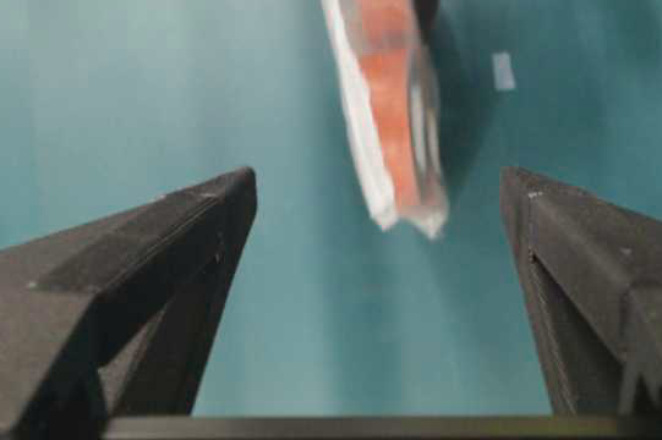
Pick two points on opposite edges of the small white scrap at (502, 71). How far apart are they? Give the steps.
Actual size: about 1.9 cm
Edges: (499, 53), (506, 90)
Size in pixels = sqrt((506 - 499)^2 + (90 - 53)^2) = 38 px
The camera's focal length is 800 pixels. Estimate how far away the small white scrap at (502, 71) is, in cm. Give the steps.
Distance from the camera = focal length * actual size / size in pixels = 800 * 1.9 / 38 = 40.0 cm
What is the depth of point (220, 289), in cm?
14.2
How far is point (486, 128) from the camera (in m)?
0.387
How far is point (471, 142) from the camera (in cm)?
38.8
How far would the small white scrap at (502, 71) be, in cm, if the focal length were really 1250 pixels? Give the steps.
Distance from the camera = focal length * actual size / size in pixels = 1250 * 1.9 / 38 = 62.5 cm
